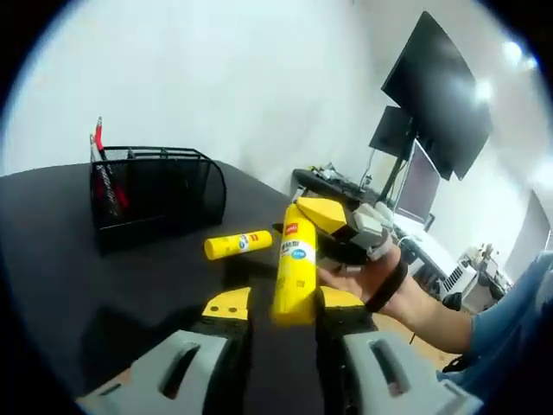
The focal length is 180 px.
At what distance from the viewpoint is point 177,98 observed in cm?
44.3

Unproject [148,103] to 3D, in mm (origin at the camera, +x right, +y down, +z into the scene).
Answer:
(-390, -307, 370)

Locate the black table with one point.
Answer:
(52, 259)

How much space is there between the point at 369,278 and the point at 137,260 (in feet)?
0.97

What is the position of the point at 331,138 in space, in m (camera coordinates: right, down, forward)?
(0.447, -0.591, 1.464)

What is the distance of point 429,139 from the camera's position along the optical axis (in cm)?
45.3

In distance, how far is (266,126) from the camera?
86.7cm

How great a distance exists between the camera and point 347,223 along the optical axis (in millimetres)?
162

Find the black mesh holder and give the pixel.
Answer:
(160, 186)

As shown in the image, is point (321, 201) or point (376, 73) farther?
point (376, 73)

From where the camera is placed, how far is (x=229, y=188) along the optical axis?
1.634 ft

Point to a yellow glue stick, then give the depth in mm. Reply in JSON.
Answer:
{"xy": [294, 275], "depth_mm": 126}

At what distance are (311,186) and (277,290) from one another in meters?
1.21

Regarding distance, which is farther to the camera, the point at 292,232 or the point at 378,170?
the point at 378,170

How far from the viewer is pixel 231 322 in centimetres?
6.9

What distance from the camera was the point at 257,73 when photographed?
633 millimetres

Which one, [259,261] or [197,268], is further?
[259,261]

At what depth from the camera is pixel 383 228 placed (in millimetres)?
188

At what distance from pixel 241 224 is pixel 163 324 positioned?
0.25 m

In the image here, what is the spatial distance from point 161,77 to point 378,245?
2.144 feet
